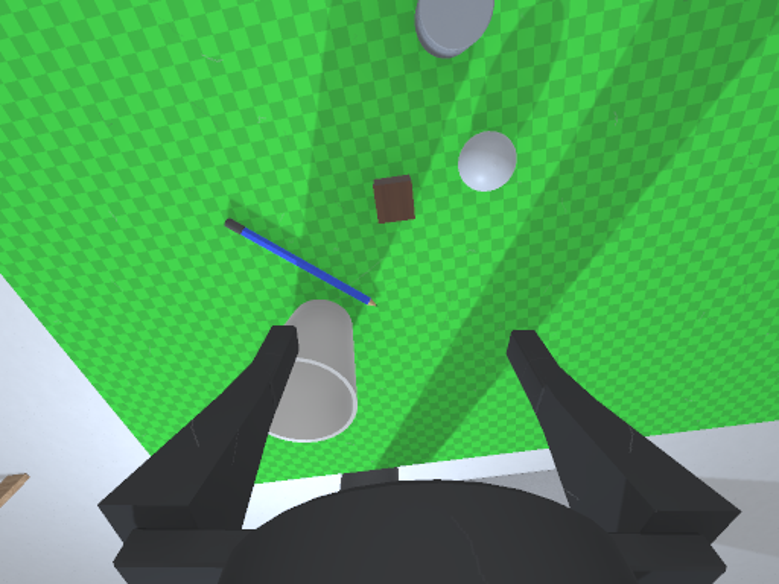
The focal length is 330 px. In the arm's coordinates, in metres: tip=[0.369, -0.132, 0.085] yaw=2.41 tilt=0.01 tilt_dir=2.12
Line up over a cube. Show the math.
Cube: pixel (394, 198)
Where the gripper would land: (394, 220)
Error right in the picture ≈ -0.002 m
Error up in the picture ≈ 0.024 m
Picture right, in the arm's axes = (cos(yaw), sin(yaw)) = (cos(2.41), sin(2.41)) = (-0.744, 0.668)
Picture up, in the arm's axes = (-sin(yaw), cos(yaw)) = (-0.668, -0.744)
Move = error right × picture right + error up × picture up = -0.002 × (-0.744, 0.668) + 0.024 × (-0.668, -0.744) = (-0.015, -0.019) m
Goal = tip + move = (0.369, -0.132) + (-0.015, -0.019) = (0.354, -0.151) m
Length of the move = √((-0.015)² + (-0.019)²) = 0.024 m
Already lined up (within 0.02 m)? 0.024 ≥ 0.02, so no
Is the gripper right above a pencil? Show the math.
Pencil: pixel (297, 260)
Where the gripper would land: (394, 220)
Error right in the picture ≈ -0.083 m
Error up in the picture ≈ -0.034 m
Picture right, in the arm's axes = (cos(yaw), sin(yaw)) = (cos(2.41), sin(2.41)) = (-0.744, 0.668)
Picture up, in the arm's axes = (-sin(yaw), cos(yaw)) = (-0.668, -0.744)
Move = error right × picture right + error up × picture up = -0.083 × (-0.744, 0.668) + (-0.034) × (-0.668, -0.744) = (0.084, -0.030) m
Goal = tip + move = (0.369, -0.132) + (0.084, -0.030) = (0.453, -0.162) m
Length of the move = √(0.084² + (-0.030)²) = 0.089 m
Lined up (within 0.02 m)? 0.089 ≥ 0.02, so no
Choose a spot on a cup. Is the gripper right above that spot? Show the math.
Cup: pixel (314, 387)
Where the gripper would land: (394, 220)
Error right in the picture ≈ -0.069 m
Error up in the picture ≈ -0.139 m
Picture right, in the arm's axes = (cos(yaw), sin(yaw)) = (cos(2.41), sin(2.41)) = (-0.744, 0.668)
Picture up, in the arm's axes = (-sin(yaw), cos(yaw)) = (-0.668, -0.744)
Move = error right × picture right + error up × picture up = -0.069 × (-0.744, 0.668) + (-0.139) × (-0.668, -0.744) = (0.144, 0.057) m
Goal = tip + move = (0.369, -0.132) + (0.144, 0.057) = (0.513, -0.075) m
Length of the move = √(0.144² + 0.057²) = 0.155 m
Lined up (within 0.02 m)? 0.155 ≥ 0.02, so no
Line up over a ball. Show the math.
Ball: pixel (487, 161)
Where the gripper would land: (394, 220)
Error right in the picture ≈ 0.059 m
Error up in the picture ≈ 0.051 m
Picture right, in the arm's axes = (cos(yaw), sin(yaw)) = (cos(2.41), sin(2.41)) = (-0.744, 0.668)
Picture up, in the arm's axes = (-sin(yaw), cos(yaw)) = (-0.668, -0.744)
Move = error right × picture right + error up × picture up = 0.059 × (-0.744, 0.668) + 0.051 × (-0.668, -0.744) = (-0.078, 0.001) m
Goal = tip + move = (0.369, -0.132) + (-0.078, 0.001) = (0.291, -0.131) m
Length of the move = √((-0.078)² + 0.001²) = 0.078 m
Already lined up (within 0.02 m)? 0.078 ≥ 0.02, so no
